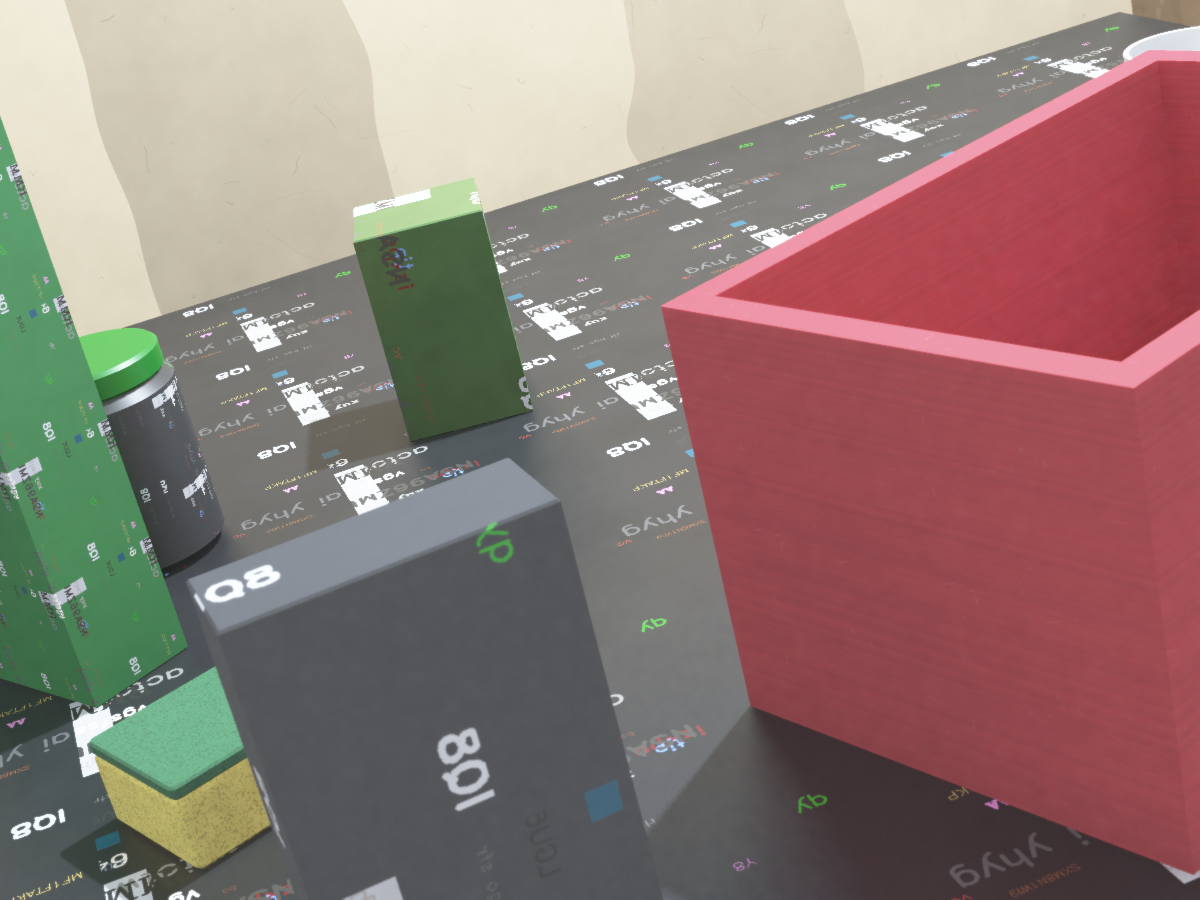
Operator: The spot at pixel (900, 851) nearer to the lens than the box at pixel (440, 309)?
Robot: yes
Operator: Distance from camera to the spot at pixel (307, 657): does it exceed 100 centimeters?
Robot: no
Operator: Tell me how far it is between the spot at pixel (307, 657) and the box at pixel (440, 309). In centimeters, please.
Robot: 59.1
